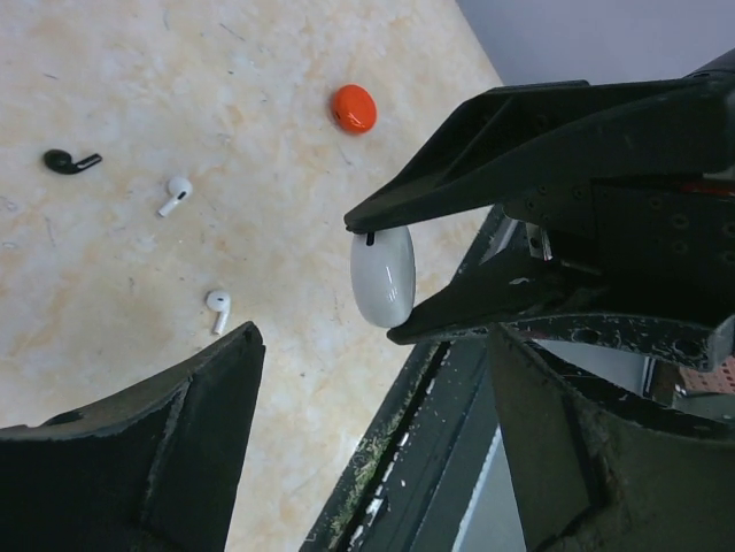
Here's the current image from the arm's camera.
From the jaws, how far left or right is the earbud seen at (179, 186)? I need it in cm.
The arm's lateral step to align the jaws with the earbud seen at (179, 186) is 14.3 centimeters to the left.
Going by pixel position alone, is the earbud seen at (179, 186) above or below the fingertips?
The earbud seen at (179, 186) appears above the fingertips in the picture.
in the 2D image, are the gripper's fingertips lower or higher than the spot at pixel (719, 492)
In the 2D image, the gripper's fingertips appear higher than the spot at pixel (719, 492).
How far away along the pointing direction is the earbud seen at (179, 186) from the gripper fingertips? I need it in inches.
Measured along the approach axis, the fingertips are short of the earbud seen at (179, 186) by 6.9 inches.
